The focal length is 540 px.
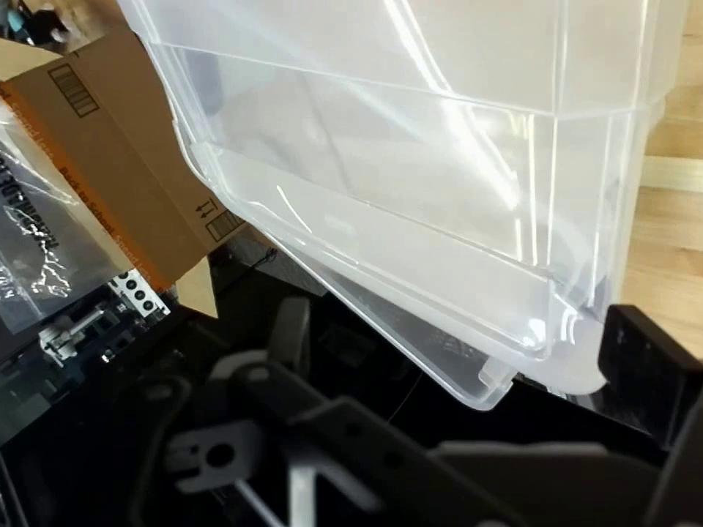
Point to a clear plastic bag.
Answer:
(1,211)

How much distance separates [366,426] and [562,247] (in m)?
0.211

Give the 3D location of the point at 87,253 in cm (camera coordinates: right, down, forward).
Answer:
(-45.3, -1.7, 93.0)

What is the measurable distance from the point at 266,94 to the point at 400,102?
13.5cm

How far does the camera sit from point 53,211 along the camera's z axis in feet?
2.870

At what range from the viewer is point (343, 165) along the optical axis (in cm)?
37.4

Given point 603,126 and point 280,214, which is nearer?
point 603,126

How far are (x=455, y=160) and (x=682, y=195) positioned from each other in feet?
0.669

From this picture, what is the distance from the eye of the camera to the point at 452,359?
0.472 meters

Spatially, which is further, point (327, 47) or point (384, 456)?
point (327, 47)

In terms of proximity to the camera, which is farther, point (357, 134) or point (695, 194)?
point (695, 194)

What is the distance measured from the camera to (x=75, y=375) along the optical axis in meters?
4.470

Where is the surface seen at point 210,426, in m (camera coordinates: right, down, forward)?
(-0.028, 0.033, 0.109)

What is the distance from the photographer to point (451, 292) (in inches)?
14.41

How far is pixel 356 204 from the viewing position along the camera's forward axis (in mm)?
390

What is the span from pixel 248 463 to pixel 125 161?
0.821 meters

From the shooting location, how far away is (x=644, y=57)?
0.596 ft

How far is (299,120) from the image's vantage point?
1.249 ft
